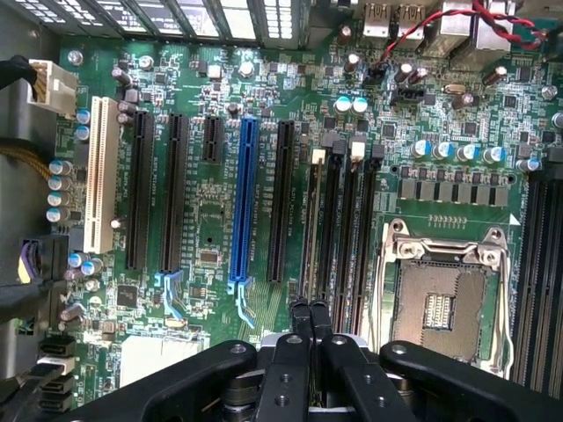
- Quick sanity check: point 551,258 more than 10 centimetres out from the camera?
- Yes.
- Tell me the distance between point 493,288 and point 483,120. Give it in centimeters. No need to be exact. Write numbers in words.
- Ten centimetres.
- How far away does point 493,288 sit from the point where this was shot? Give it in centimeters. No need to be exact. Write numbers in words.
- Twenty centimetres.
